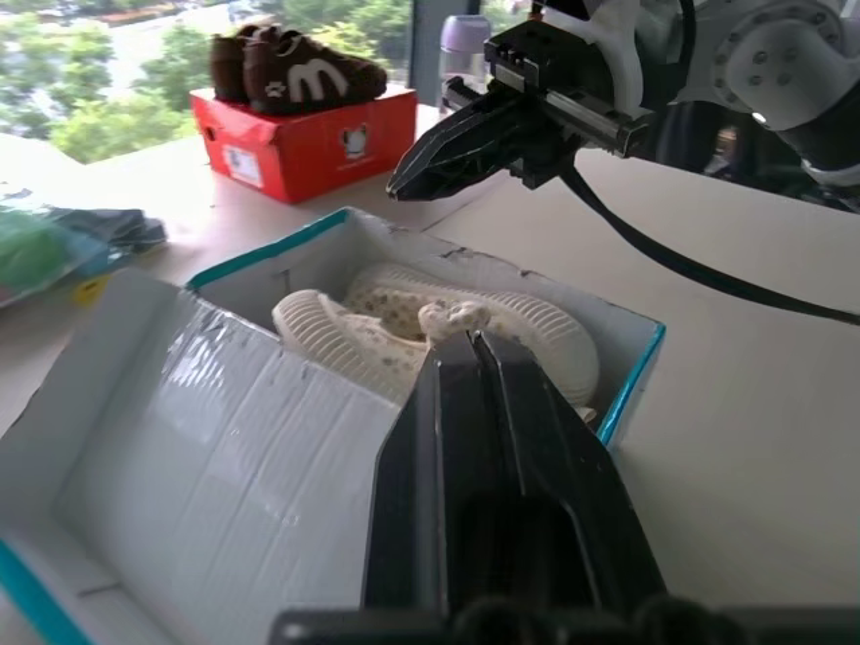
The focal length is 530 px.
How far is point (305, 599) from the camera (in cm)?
19.2
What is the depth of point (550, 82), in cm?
22.1
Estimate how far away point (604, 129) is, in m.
0.212
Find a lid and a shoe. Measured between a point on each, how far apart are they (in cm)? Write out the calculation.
Lid: at (464, 32), depth ≈ 66.7 cm
Shoe: at (293, 74), depth ≈ 52.5 cm
Offset in the image plane ≈ 21.6 cm
Depth offset = 66.7 - 52.5 = 14.2 cm
Distance = √(offset in the image plane² + depth offset²) = √(21.6² + 14.2²) = 25.8 cm
